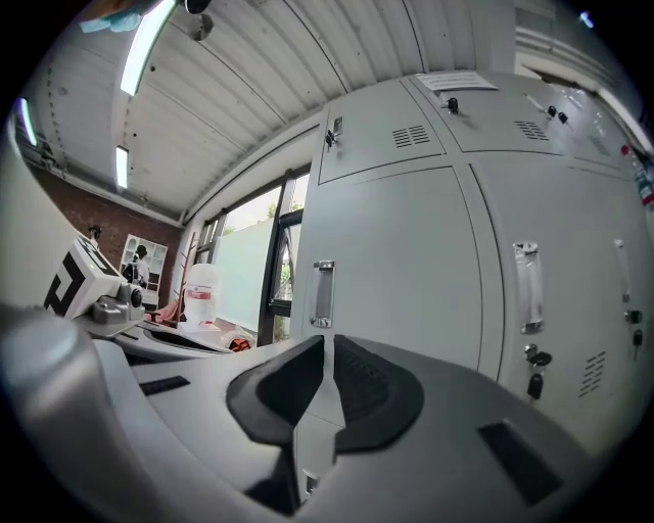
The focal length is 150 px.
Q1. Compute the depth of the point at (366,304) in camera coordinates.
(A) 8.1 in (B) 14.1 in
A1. A

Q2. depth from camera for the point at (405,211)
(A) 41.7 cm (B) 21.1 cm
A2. B

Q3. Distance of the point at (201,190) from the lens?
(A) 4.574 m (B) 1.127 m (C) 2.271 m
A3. C

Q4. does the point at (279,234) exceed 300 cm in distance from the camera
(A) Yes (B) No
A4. B

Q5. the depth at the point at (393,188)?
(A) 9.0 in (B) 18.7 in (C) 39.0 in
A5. A

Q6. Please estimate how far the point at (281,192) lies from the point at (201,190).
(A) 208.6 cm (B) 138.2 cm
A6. A

